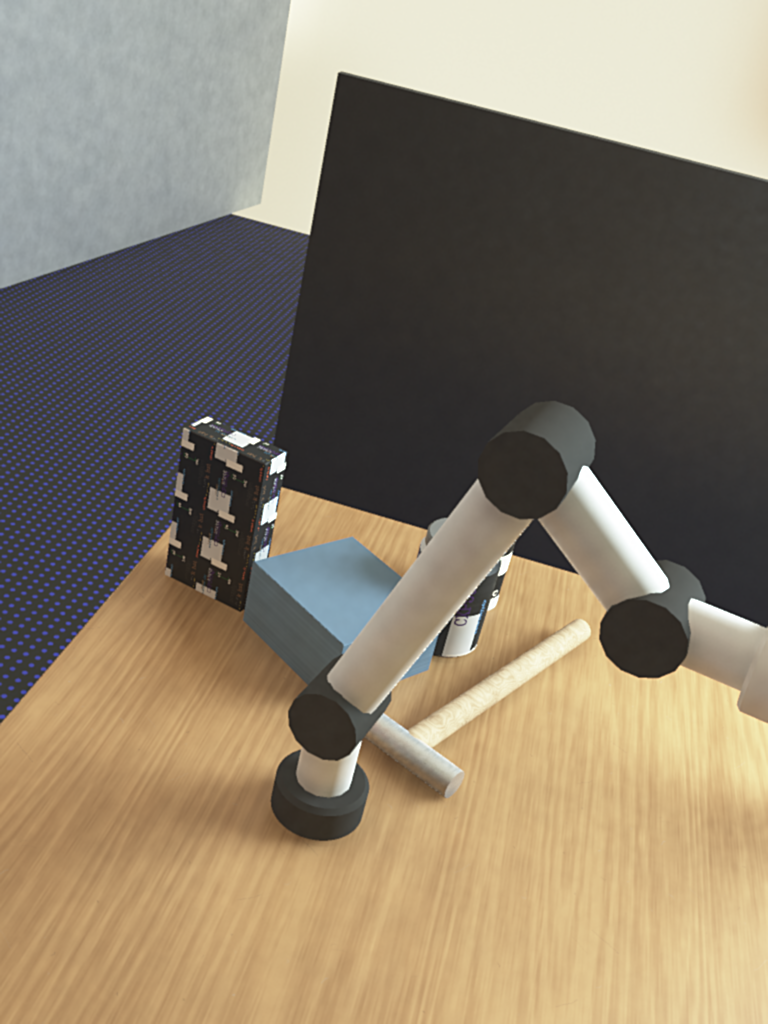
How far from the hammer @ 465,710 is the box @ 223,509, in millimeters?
301 mm
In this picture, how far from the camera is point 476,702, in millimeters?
1012 mm
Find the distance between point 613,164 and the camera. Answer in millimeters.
1378 mm
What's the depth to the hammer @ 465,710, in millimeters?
999 mm
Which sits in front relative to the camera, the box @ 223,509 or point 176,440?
the box @ 223,509
